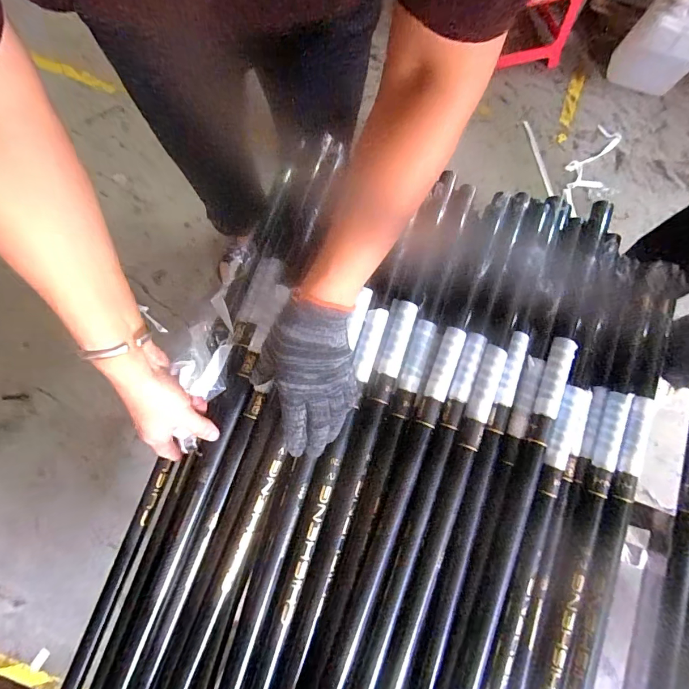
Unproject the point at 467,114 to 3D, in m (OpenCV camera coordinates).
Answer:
(0.095, -0.176, 0.317)

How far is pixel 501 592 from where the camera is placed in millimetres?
418

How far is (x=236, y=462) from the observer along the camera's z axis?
0.470m

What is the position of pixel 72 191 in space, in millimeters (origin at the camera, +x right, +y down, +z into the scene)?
(-204, -115, 319)

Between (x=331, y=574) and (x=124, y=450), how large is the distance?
2.630ft

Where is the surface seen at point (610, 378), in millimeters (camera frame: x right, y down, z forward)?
(345, 44, 529)

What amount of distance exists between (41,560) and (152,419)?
881mm

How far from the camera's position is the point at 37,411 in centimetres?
107.7

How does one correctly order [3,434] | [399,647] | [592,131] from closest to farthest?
[399,647] < [3,434] < [592,131]

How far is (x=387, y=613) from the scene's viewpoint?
0.417 m

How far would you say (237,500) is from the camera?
45.8 cm

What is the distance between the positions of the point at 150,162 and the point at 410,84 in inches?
40.74

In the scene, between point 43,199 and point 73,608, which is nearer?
point 43,199

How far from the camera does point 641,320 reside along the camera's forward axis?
530 millimetres

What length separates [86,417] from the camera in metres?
1.068

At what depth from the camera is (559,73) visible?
131.7 centimetres

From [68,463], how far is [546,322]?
3.673 feet

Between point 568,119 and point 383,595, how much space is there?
1.482m

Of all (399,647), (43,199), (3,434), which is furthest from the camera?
(3,434)

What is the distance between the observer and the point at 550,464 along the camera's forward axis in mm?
464

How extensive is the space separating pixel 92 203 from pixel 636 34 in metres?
1.597

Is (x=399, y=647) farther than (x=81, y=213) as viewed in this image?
Yes

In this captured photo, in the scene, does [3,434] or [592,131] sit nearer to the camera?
[3,434]
